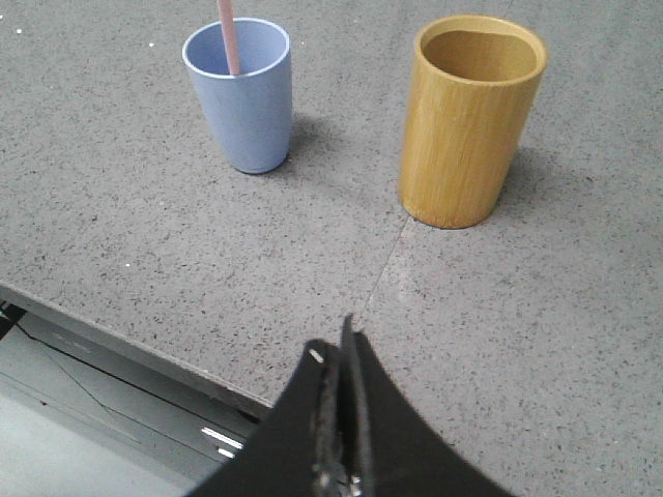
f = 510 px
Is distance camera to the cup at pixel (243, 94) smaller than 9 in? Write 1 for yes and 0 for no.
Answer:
0
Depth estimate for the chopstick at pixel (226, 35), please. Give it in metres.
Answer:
0.315 m.
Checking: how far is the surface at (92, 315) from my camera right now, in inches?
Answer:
14.1 in.
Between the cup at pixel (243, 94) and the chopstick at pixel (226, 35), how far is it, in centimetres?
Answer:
5.3 cm.
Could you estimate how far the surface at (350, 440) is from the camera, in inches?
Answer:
3.6 in.
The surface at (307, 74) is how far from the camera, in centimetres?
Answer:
53.5 cm.
